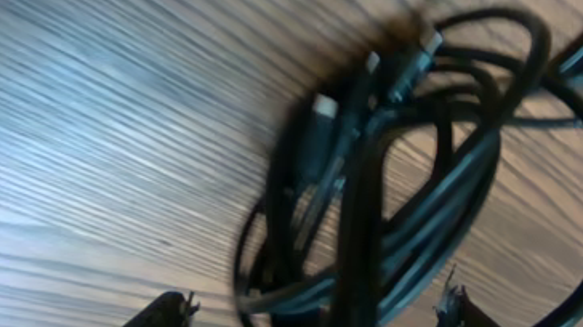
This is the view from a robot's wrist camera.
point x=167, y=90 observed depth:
19 cm
